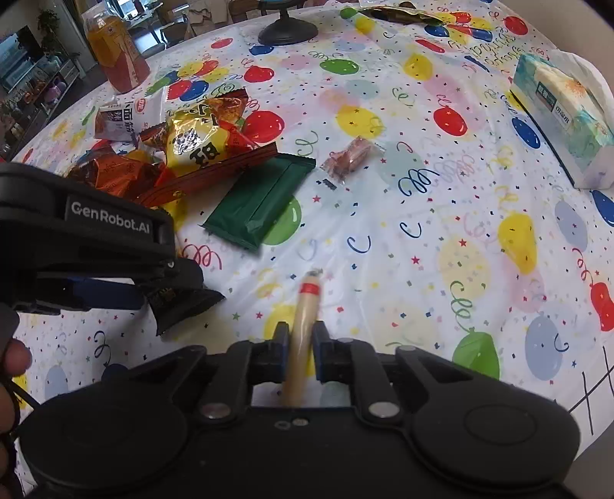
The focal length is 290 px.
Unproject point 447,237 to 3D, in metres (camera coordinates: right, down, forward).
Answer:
(0.103, -0.017, 0.183)

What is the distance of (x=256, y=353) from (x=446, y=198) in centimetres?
18.0

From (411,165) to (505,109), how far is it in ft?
0.568

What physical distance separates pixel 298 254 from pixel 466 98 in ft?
0.833

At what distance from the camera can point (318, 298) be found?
16.7 centimetres

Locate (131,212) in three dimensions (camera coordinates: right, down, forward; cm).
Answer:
(-6.2, -1.8, 9.0)

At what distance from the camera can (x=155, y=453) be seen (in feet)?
0.129

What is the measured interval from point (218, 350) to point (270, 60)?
1.171ft

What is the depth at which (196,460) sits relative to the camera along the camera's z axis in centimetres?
4.1

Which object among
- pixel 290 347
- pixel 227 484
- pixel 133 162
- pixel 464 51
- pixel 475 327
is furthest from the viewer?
pixel 464 51

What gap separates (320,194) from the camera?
21.0 cm

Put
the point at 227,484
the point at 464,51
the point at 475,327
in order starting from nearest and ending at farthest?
the point at 227,484 → the point at 475,327 → the point at 464,51

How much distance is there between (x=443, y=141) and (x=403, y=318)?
0.166m

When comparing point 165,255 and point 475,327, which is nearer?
point 165,255

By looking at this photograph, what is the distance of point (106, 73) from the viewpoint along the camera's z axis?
315mm

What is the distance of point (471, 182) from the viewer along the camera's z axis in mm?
199

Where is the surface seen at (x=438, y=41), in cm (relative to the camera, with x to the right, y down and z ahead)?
(21.2, -34.0, 30.5)

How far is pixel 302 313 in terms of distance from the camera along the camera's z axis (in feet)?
0.477

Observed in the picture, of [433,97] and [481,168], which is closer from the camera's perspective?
[481,168]

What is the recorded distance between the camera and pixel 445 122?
229 millimetres

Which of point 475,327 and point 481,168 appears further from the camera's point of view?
point 481,168

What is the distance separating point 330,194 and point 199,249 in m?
0.105

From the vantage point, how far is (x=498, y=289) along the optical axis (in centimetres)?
16.1
